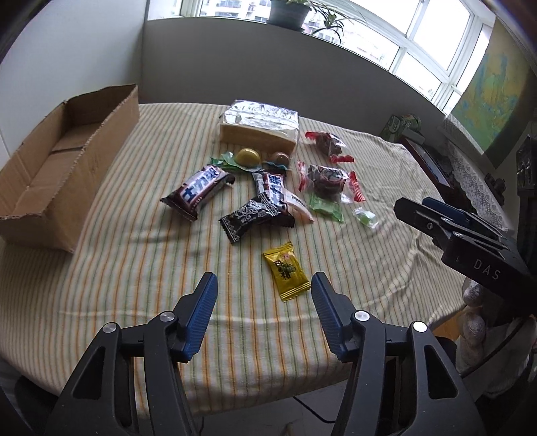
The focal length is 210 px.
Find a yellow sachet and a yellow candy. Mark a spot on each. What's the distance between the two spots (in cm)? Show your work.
Yellow sachet: at (291, 280), depth ≈ 16.5 cm
Yellow candy: at (248, 158), depth ≈ 23.2 cm
Offset in the image plane ≈ 13.0 cm
Depth offset = 23.2 − 16.5 = 6.7 cm
Distance = √(offset in the image plane² + depth offset²) = √(13.0² + 6.7²) = 14.6 cm
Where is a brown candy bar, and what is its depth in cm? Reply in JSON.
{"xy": [211, 177], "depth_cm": 19.5}
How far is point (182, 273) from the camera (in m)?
0.152
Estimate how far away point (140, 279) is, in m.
0.137
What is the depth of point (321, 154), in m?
0.305
